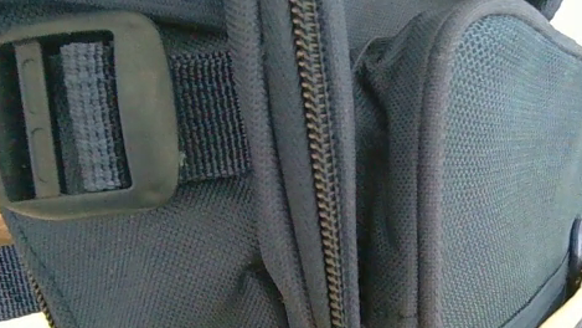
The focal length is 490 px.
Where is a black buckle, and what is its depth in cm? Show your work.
Location: (11, 133)
Endpoints: (58, 19), (79, 216)
Apparent size = sqrt((79 - 58)**2 + (216 - 19)**2) = 198 px
Physical size ~ 3.8 cm
Distance = focal length * physical size / apparent size = 490 * 3.8 / 198 = 9.4 cm
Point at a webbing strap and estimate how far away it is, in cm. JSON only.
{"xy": [214, 145], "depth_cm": 9.9}
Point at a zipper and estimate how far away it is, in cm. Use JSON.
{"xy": [307, 35], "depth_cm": 7.9}
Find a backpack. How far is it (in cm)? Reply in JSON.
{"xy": [271, 141], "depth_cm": 8.5}
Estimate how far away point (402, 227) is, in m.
0.104
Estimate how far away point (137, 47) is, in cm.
9.1
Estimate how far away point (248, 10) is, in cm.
7.8
